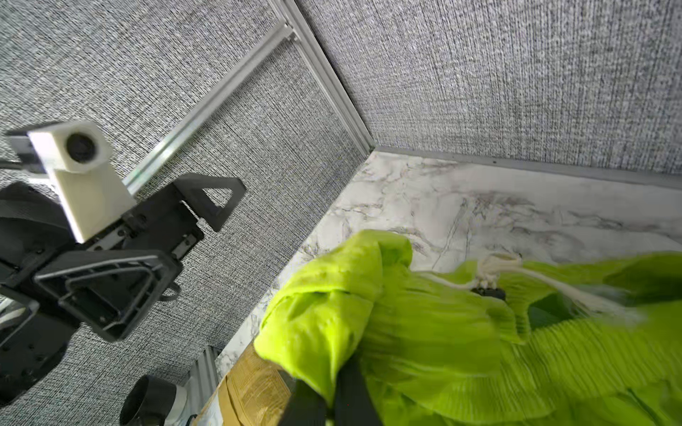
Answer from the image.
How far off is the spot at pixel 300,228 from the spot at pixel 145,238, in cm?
about 53.7 centimeters
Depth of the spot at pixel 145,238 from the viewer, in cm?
about 21.8 centimeters
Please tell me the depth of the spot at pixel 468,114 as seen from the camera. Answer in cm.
about 48.4 centimeters
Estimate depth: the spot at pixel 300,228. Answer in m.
about 0.749 meters
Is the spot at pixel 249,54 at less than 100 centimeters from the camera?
yes
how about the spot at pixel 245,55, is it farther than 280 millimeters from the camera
yes
